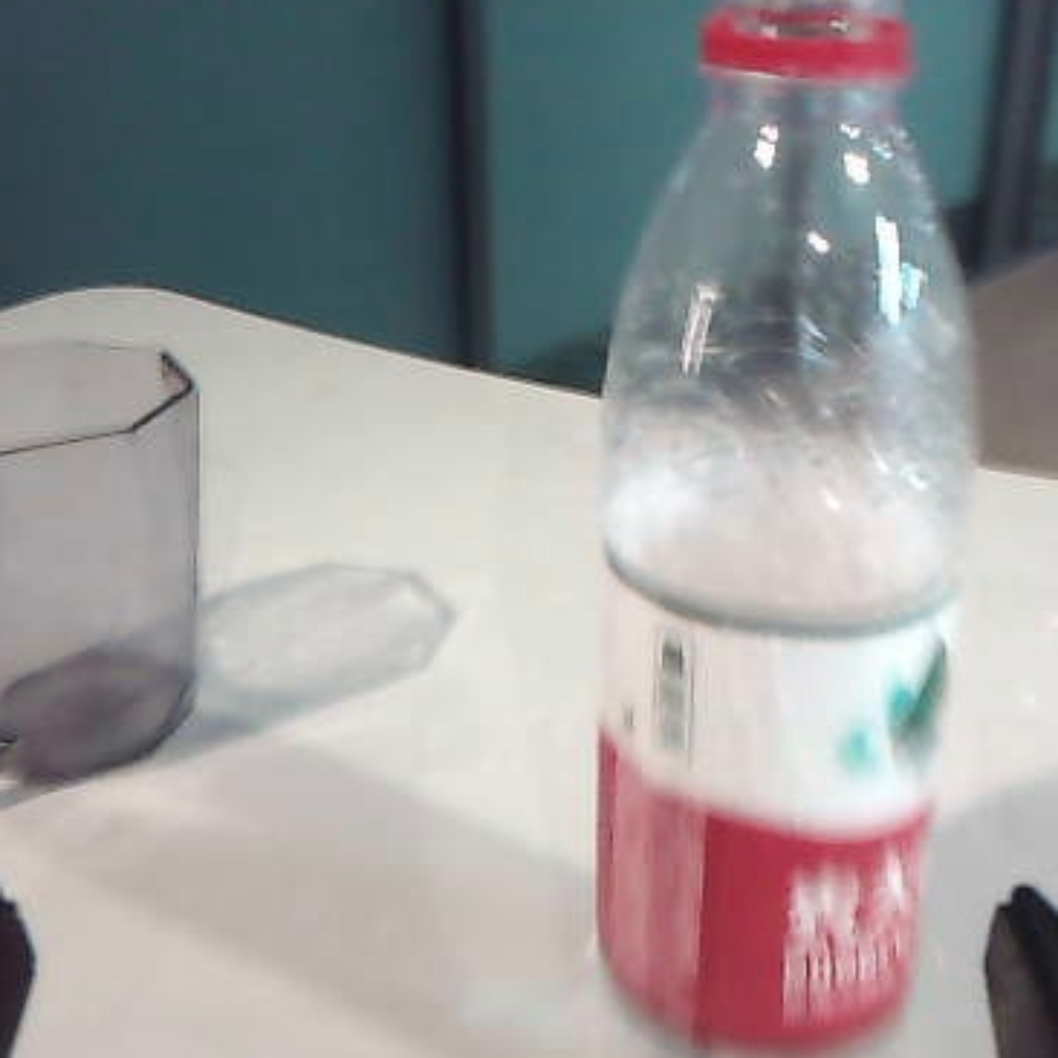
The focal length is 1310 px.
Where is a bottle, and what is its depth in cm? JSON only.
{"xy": [787, 368], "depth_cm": 20.2}
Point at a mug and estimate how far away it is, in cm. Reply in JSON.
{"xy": [36, 469], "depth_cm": 32.2}
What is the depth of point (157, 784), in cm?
36.2
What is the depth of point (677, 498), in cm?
21.1
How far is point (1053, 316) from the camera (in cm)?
338.2
